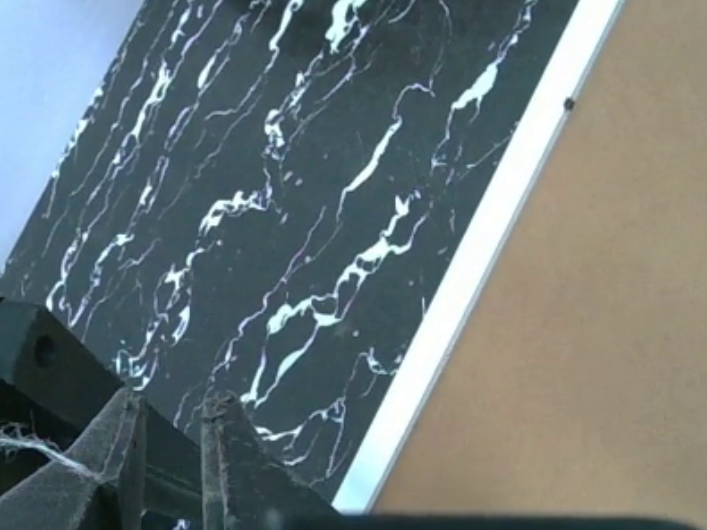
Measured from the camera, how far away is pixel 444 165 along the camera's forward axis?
409 millimetres

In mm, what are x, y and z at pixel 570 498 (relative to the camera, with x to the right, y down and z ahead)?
(78, 86, 297)

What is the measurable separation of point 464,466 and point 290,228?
0.194 meters

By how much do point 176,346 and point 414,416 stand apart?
209 millimetres

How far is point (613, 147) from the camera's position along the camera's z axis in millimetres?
334

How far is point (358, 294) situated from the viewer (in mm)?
417

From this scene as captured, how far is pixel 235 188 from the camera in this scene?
1.677 ft

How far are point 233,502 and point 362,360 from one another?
318 mm

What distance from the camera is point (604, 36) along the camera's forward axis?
351mm

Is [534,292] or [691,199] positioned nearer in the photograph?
[691,199]

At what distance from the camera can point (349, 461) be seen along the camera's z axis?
386 millimetres

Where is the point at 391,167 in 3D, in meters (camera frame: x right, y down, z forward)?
(0.018, -0.052, 0.432)

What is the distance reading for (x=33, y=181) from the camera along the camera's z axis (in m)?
0.700

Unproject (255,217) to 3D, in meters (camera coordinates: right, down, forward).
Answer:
(-0.063, -0.030, 0.490)

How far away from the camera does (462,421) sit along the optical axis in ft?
1.092

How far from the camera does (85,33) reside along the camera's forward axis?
0.671 metres

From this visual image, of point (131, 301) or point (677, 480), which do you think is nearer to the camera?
point (677, 480)

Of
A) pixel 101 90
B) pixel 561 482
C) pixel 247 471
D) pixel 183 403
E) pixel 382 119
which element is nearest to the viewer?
pixel 247 471

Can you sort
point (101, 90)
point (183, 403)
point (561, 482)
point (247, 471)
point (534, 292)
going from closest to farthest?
point (247, 471) < point (561, 482) < point (534, 292) < point (183, 403) < point (101, 90)

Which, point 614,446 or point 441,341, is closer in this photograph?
point 614,446

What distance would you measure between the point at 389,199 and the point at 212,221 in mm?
144

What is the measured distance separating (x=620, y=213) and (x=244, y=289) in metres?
0.230

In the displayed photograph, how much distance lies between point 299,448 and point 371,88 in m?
0.208
